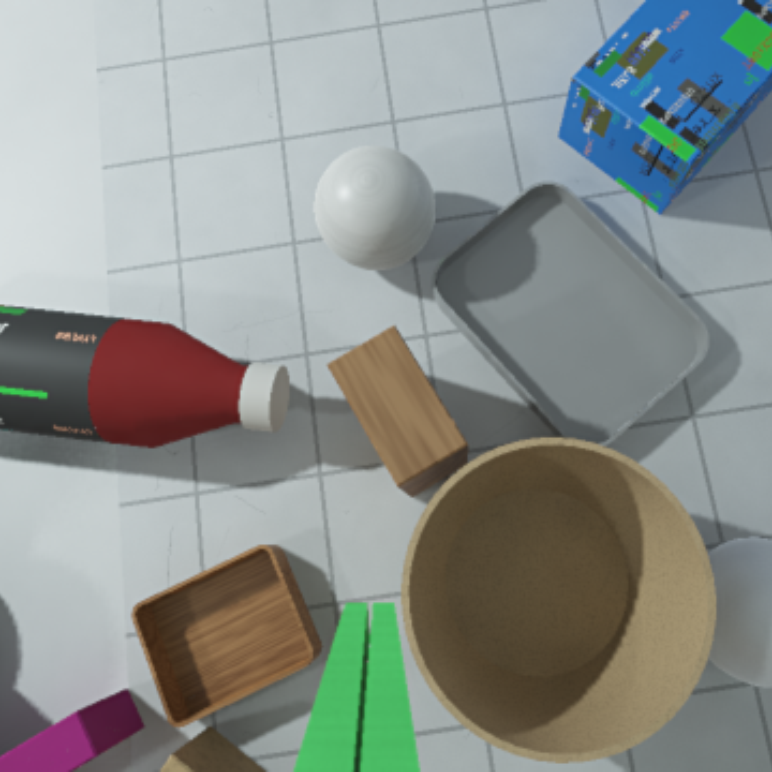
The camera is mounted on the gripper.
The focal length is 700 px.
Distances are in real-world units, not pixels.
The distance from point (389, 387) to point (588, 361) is 117 mm.
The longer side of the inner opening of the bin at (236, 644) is 63 mm.
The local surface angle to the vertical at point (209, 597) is 90 deg.
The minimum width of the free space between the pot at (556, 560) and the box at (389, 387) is 6 mm.
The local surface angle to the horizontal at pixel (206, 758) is 90 deg.
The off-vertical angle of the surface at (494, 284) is 90 deg.
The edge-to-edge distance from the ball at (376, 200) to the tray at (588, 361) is 10 mm.
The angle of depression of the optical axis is 76 deg.
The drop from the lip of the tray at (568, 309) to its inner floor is 12 mm.
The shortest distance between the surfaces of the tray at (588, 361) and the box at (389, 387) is 31 mm.
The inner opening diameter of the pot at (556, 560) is 103 mm.
